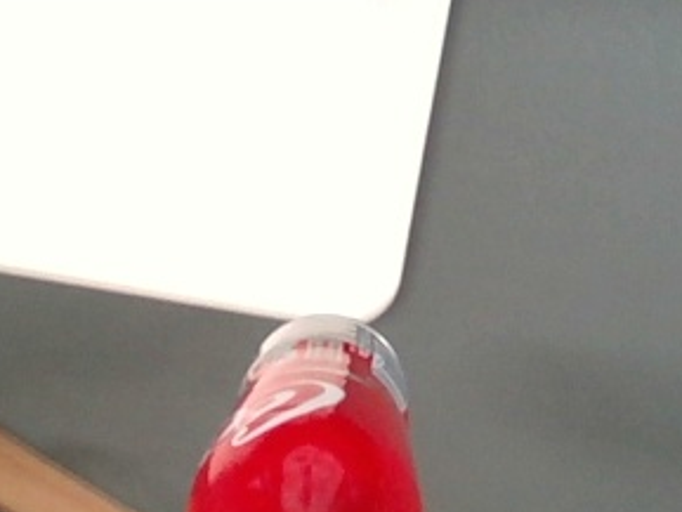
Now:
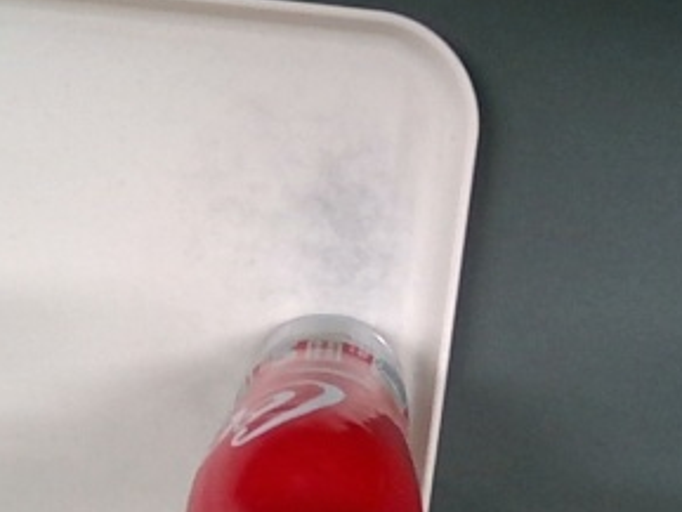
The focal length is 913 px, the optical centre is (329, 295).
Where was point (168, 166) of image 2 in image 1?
out of view
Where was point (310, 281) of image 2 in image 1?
out of view
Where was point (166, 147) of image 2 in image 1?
out of view
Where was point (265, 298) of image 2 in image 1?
[332, 8]
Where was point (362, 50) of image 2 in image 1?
out of view
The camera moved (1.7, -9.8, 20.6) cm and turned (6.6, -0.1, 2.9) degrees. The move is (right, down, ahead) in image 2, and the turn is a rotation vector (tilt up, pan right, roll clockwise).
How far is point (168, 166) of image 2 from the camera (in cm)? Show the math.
Match in image 1: out of view, so can't triangulate
Estimated depth ~ 29.5 cm
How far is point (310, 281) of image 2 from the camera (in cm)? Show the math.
Match in image 1: out of view, so can't triangulate
Estimated depth ~ 29.8 cm
